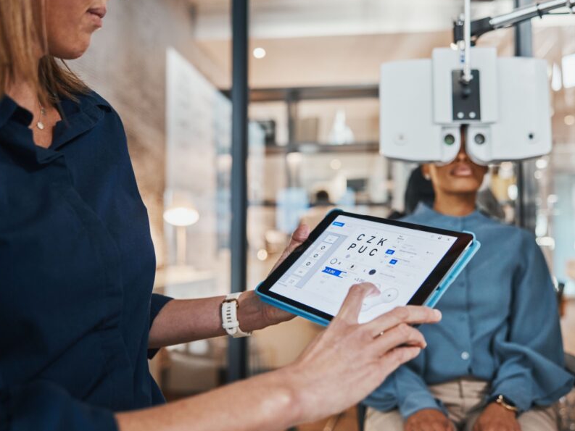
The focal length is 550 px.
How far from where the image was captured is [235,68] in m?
2.77

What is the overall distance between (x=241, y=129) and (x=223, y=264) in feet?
2.28

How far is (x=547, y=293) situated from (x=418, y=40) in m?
1.81

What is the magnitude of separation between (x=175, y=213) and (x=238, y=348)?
75 cm

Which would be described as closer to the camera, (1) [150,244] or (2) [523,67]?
(1) [150,244]

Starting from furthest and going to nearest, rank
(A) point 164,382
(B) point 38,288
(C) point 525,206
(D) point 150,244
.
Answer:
(A) point 164,382
(C) point 525,206
(D) point 150,244
(B) point 38,288

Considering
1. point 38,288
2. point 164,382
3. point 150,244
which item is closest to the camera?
point 38,288

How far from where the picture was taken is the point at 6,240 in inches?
22.5

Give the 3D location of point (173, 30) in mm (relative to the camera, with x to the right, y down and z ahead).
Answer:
(-602, -985, 2970)

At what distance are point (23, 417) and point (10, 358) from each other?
118 mm

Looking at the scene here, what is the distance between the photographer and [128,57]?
2640 mm

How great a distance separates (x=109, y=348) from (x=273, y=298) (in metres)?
0.22

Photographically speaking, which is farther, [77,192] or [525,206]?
[525,206]

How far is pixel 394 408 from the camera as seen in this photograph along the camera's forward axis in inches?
52.6

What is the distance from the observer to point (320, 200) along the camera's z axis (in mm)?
2942

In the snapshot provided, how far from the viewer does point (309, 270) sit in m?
0.80

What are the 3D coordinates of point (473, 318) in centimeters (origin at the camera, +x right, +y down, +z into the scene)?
(47, 26, 138)

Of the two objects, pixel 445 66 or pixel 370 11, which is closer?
pixel 445 66

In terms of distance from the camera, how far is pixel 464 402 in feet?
4.40

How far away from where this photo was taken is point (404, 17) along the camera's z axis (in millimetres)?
2857

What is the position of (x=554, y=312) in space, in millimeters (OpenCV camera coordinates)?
(671, 245, 1365)

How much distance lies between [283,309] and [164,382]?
225 centimetres

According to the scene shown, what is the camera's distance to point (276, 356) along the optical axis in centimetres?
284
